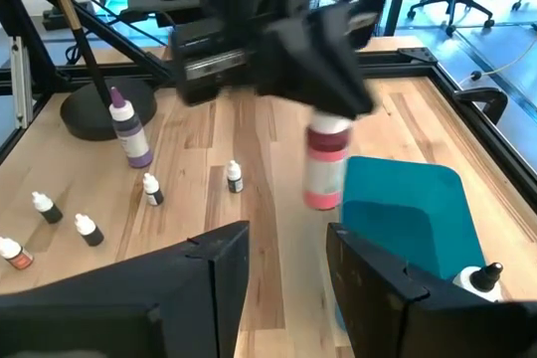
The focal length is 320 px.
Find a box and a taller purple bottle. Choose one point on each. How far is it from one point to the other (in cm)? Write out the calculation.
Box: pixel (405, 215), depth ≈ 39.5 cm
Taller purple bottle: pixel (131, 129), depth ≈ 42.2 cm
Offset in the image plane ≈ 36.3 cm
Depth offset = 42.2 - 39.5 = 2.7 cm
Total distance = √(offset in the image plane² + depth offset²) = √(36.3² + 2.7²) = 36.4 cm
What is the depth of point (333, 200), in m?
0.285
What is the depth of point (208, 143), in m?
0.502
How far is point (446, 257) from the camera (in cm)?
35.2
